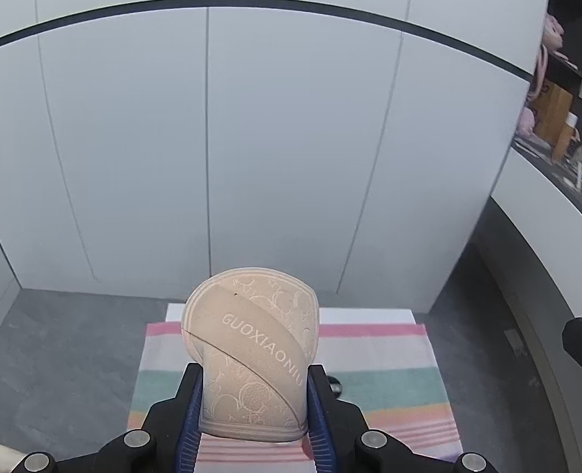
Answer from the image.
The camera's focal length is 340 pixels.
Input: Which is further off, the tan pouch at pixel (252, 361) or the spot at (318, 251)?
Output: the spot at (318, 251)
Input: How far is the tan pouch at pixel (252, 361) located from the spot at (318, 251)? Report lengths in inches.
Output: 40.8 inches
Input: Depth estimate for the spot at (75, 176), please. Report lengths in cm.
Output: 88.7 centimetres
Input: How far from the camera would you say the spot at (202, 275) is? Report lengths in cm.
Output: 117.3 centimetres
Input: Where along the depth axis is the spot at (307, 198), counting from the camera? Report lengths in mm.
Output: 1004 millimetres
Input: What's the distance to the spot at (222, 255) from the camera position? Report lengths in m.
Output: 1.117 metres
